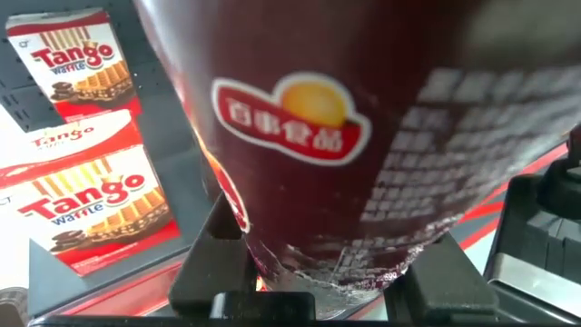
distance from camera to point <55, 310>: 25.6 centimeters.
